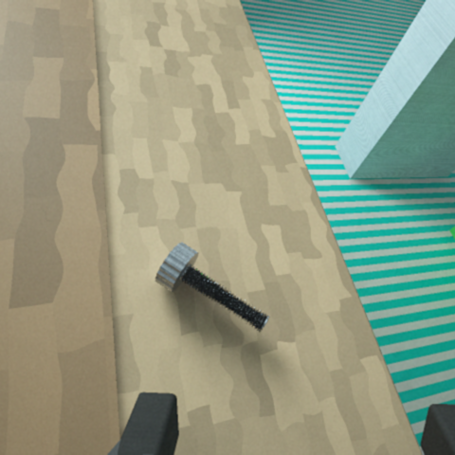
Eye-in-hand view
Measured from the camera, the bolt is 0.150 meters away.
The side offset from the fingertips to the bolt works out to 0.040 meters left.
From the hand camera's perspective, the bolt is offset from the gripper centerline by 0.007 meters up.
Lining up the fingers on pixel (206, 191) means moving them 0.038 meters left and 0.027 meters up.
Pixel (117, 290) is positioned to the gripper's left.
